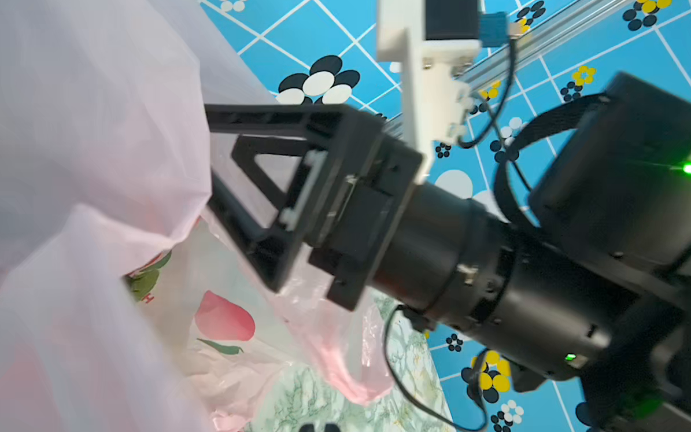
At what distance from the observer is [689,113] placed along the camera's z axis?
0.137 meters

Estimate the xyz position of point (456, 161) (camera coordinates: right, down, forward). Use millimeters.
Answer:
(218, -101, 798)

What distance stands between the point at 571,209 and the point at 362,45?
1.628ft

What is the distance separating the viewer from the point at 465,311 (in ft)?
0.564

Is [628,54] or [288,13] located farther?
[628,54]

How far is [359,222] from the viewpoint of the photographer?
14.8 cm

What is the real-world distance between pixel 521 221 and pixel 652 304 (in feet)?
0.182

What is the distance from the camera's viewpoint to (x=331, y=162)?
5.81 inches

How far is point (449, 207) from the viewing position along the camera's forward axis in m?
0.176

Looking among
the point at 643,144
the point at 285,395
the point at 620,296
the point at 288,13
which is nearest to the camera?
the point at 643,144

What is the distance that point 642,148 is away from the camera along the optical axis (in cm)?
14.6

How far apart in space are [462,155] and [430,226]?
2.170ft

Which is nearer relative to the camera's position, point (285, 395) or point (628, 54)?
point (285, 395)

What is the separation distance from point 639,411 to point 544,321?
41 mm

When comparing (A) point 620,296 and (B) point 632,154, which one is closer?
(B) point 632,154

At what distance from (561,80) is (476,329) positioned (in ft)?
2.212

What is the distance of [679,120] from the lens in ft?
0.455

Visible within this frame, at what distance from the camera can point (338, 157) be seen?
14.8 centimetres

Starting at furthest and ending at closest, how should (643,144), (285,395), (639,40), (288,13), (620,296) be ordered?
(639,40), (288,13), (285,395), (620,296), (643,144)

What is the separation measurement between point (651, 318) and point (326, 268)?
130mm

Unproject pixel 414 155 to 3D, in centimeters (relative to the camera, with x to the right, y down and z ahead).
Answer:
(2.5, -2.1, 14.6)

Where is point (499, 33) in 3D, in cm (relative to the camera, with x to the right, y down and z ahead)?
(7.1, -7.9, 18.8)

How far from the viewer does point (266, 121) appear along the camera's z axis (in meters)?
0.164
